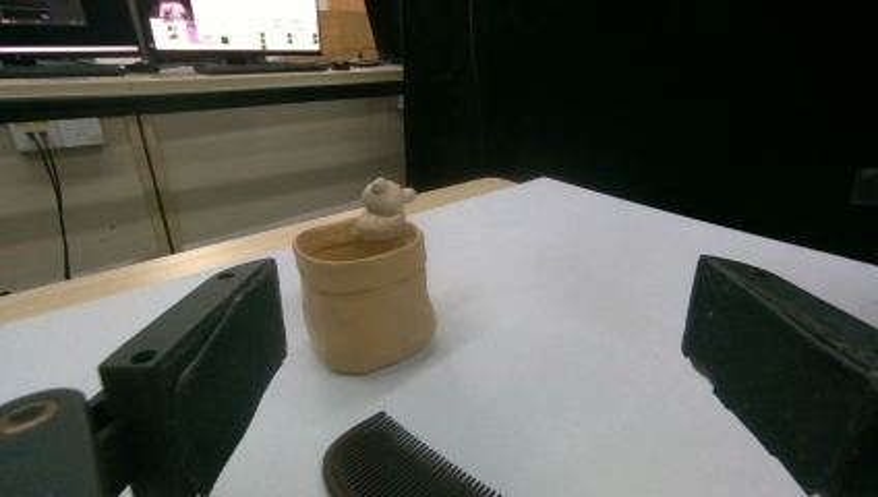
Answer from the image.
Using screen coordinates where y increases downward, is the dy needed to move a cursor from the bear to the cup positive or negative?
[A] negative
[B] positive

B

A horizontal line sweeps up the photo from the bottom edge. Which of the bear or the cup does it touch first?
[A] the cup
[B] the bear

A

